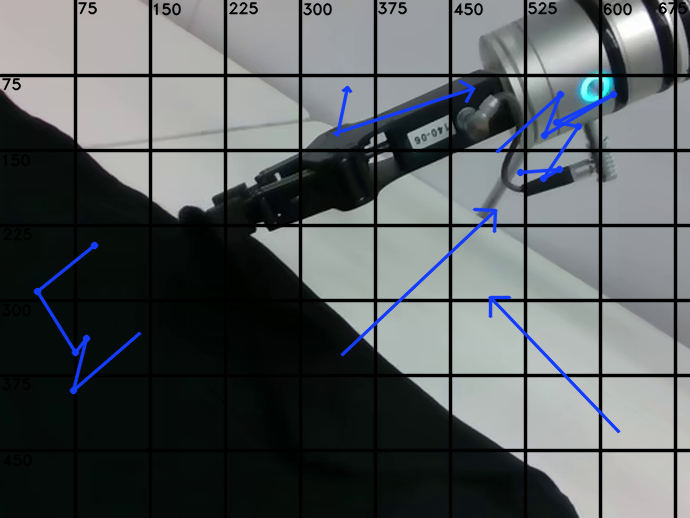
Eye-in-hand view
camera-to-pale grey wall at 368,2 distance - 85.1 cm
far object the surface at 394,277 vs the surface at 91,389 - the surface at 394,277
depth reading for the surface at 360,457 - 39.2 cm
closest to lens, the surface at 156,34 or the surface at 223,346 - the surface at 223,346
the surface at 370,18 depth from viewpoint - 85.4 cm
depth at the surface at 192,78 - 78.3 cm
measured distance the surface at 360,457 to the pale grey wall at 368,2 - 58.0 cm
